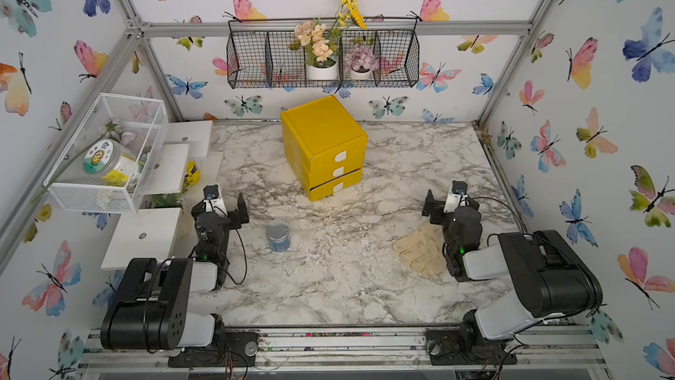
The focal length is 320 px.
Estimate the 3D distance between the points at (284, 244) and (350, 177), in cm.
28.6
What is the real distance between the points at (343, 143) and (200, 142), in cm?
43.7
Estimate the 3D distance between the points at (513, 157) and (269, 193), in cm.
84.6
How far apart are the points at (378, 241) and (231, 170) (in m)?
0.546
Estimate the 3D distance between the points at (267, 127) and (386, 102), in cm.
46.9
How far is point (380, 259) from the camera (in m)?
0.899
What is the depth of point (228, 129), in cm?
122.4
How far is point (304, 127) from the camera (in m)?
0.920
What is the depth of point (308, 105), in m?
0.977
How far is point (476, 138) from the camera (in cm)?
119.4
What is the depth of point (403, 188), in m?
1.053
